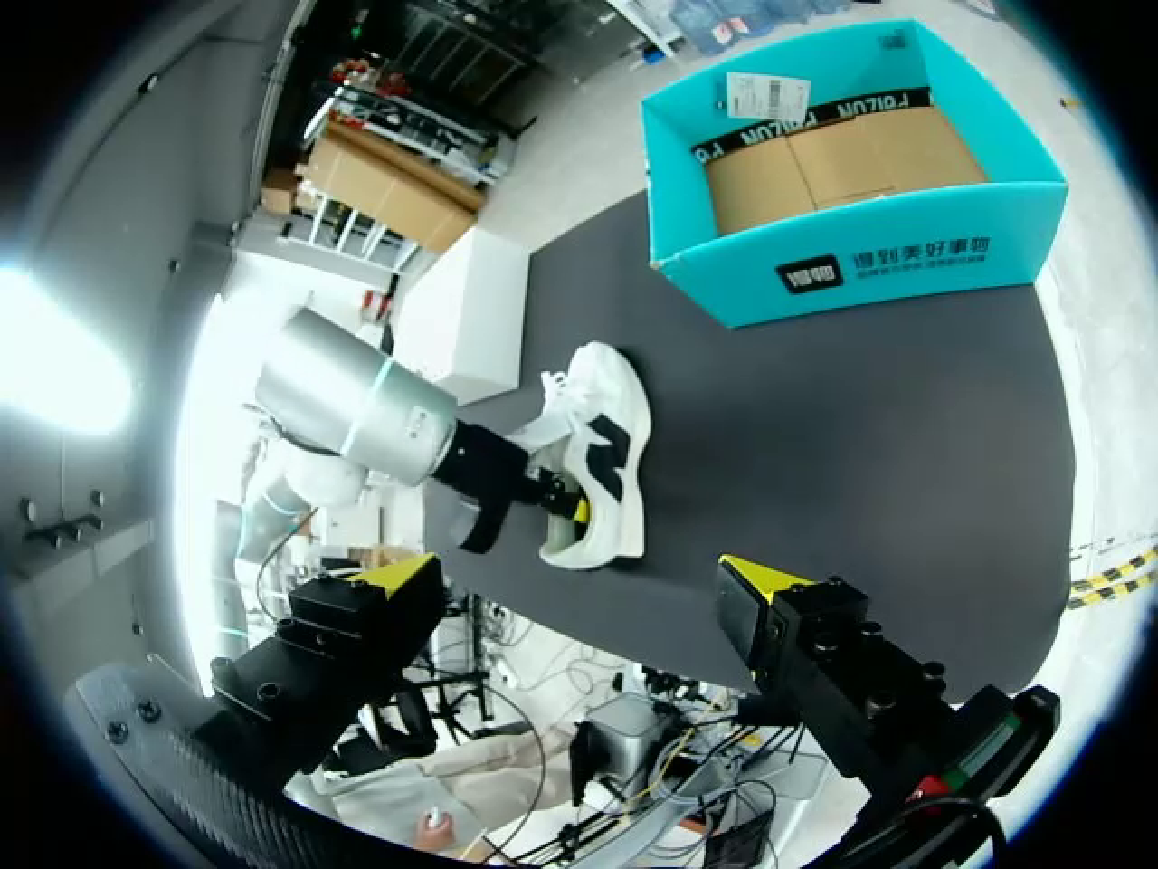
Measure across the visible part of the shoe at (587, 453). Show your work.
Actual size ≈ 23.5 cm
Edge pixels: (566, 373), (615, 557)
Size in the image = √((615 - 566)² + (557 - 373)²) = 190 px
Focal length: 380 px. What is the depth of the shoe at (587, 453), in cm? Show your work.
Depth = focal length · actual size / size in the image = 380 · 23.5 / 190 = 47.0 cm
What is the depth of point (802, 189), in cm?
34.6
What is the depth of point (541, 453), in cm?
43.5
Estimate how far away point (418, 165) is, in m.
2.531
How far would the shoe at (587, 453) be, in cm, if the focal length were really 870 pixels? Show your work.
Depth = focal length · actual size / size in the image = 870 · 23.5 / 190 = 107.6 cm
